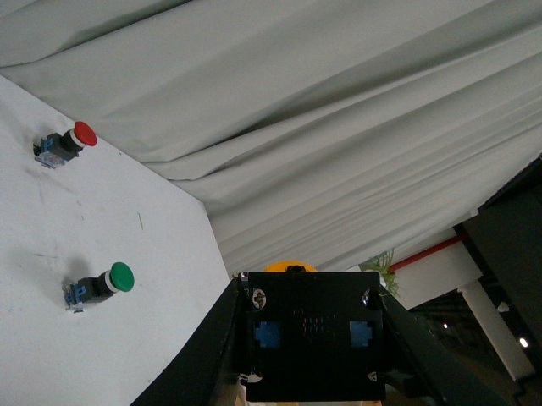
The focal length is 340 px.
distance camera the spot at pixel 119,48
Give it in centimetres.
Approximately 46.7 cm
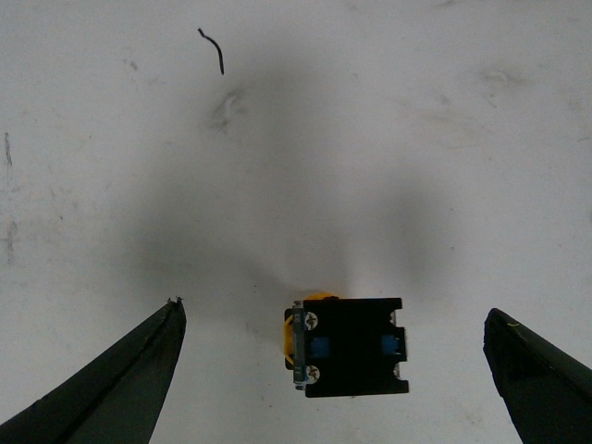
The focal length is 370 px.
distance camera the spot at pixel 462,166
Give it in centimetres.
Approximately 21.4 cm
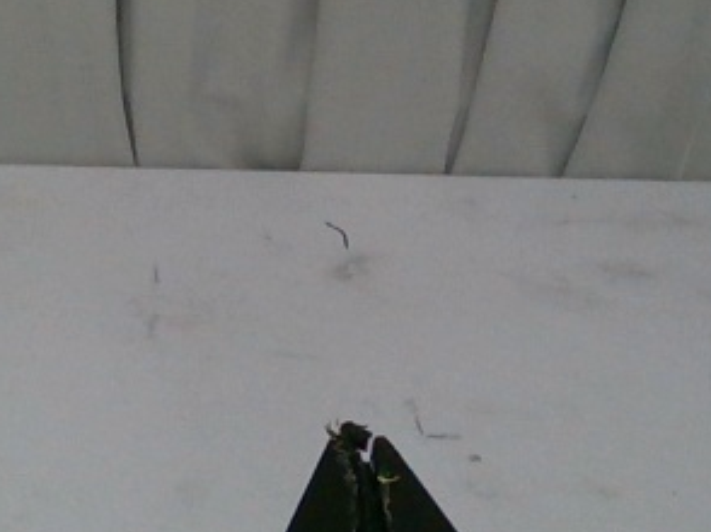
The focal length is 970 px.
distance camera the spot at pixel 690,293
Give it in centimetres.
Approximately 61.3 cm
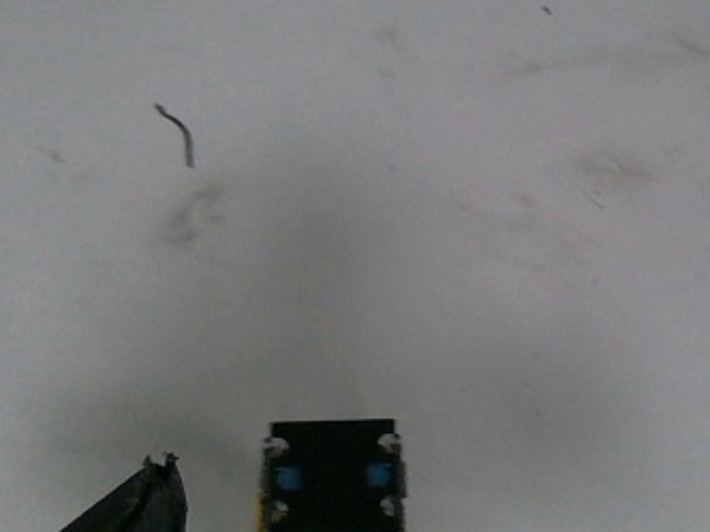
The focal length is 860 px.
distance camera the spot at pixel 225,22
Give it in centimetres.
Approximately 38.6 cm
